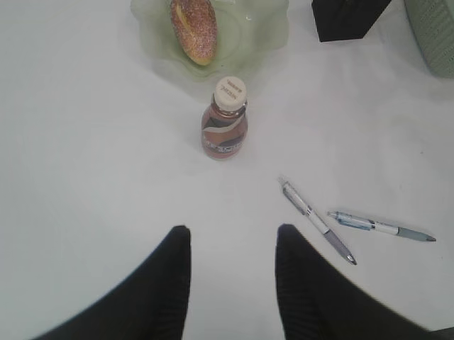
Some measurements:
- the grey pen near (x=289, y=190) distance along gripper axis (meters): 0.327
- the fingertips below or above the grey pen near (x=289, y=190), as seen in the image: below
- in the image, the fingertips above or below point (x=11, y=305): above
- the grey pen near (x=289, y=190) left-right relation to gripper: right
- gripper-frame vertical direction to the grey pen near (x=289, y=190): down
